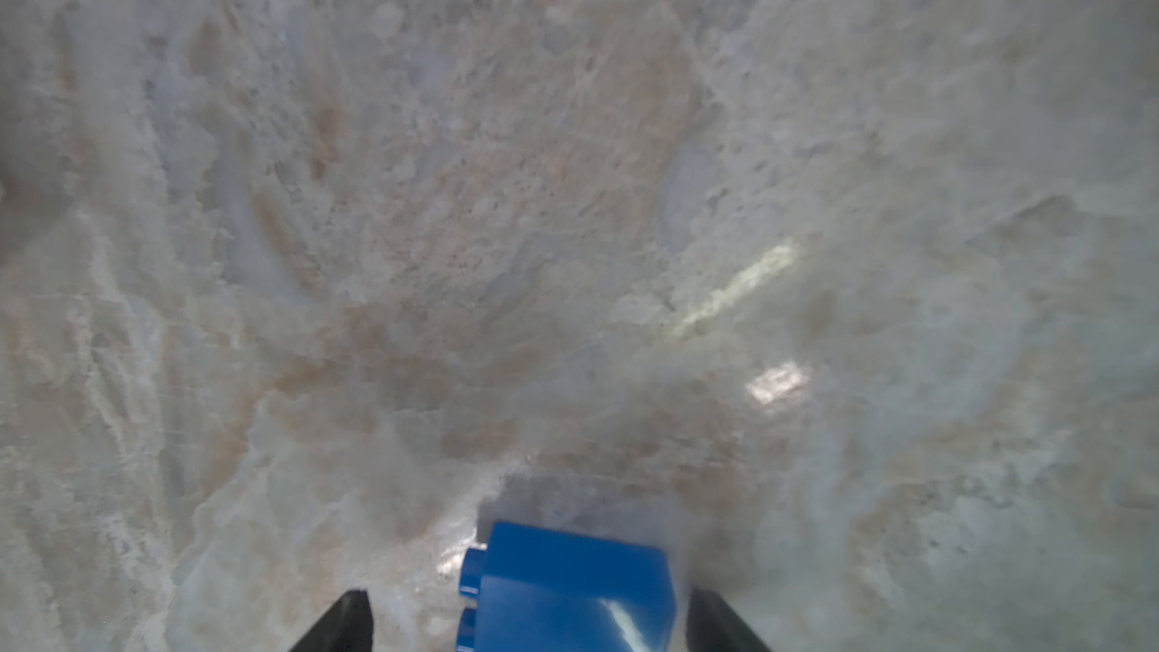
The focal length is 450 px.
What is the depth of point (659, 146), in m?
0.076
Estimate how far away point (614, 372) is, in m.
0.089
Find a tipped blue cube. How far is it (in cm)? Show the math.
Pixel: (568, 625)
Edge pixels: (476, 607), (668, 642)
Apparent size = √((668 - 476)² + (642 - 607)²) = 195 px
Actual size ≈ 3.8 cm
Depth = focal length · actual size / apparent size = 450 · 3.8 / 195 = 8.8 cm
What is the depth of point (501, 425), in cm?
9.5
